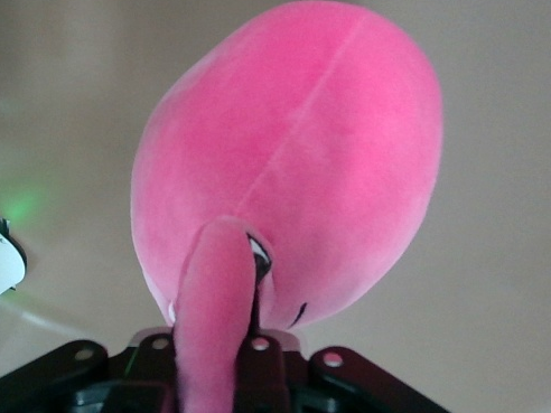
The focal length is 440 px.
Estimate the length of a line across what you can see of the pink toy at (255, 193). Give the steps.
Actual size ≈ 12.2 cm
Edge pixels: (162, 100), (359, 296)
Size in the image = √((359 − 162)² + (296 − 100)²) = 278 px
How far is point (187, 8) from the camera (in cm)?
49.9
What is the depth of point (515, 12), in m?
0.422
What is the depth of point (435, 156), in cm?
21.1
